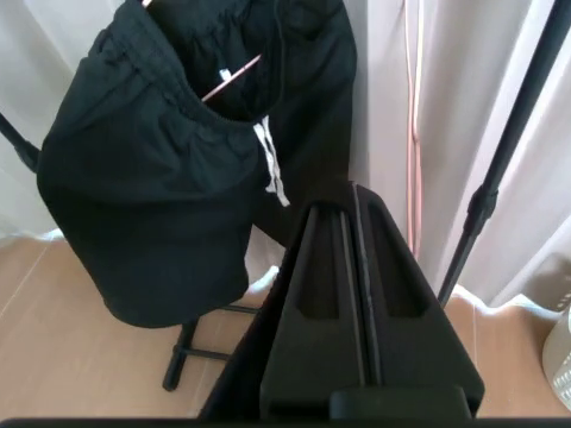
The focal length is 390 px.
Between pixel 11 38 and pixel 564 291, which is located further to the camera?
pixel 564 291

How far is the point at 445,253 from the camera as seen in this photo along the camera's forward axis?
101.4cm

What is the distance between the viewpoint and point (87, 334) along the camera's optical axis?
1.445 meters

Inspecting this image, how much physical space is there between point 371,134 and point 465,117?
17.3cm

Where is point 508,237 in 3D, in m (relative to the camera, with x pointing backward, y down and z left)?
(-0.969, 0.061, -0.582)

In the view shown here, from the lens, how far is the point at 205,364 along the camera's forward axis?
1.314 meters

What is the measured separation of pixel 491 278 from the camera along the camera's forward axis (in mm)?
1130

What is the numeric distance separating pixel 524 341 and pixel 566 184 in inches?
26.60

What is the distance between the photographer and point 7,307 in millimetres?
1566

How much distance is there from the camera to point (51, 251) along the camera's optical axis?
1710 millimetres

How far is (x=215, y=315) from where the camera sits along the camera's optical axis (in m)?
1.411

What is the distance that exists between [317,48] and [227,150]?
7.28 inches

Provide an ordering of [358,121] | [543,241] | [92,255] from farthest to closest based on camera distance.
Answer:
[543,241] → [358,121] → [92,255]

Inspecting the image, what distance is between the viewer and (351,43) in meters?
0.560

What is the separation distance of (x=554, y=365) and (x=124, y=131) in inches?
47.69

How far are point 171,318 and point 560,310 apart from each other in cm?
118.8

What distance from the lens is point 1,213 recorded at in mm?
1608

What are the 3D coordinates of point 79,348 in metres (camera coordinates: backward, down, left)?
(-1.416, 0.473, 0.718)

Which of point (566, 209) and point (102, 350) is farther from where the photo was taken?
point (102, 350)

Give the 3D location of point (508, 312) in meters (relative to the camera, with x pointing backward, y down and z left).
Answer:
(-1.252, 0.332, -0.753)

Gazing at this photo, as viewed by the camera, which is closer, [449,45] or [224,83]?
[224,83]

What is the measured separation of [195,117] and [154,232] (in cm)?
18.3

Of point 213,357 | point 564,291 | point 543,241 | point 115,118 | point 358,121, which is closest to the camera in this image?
point 115,118
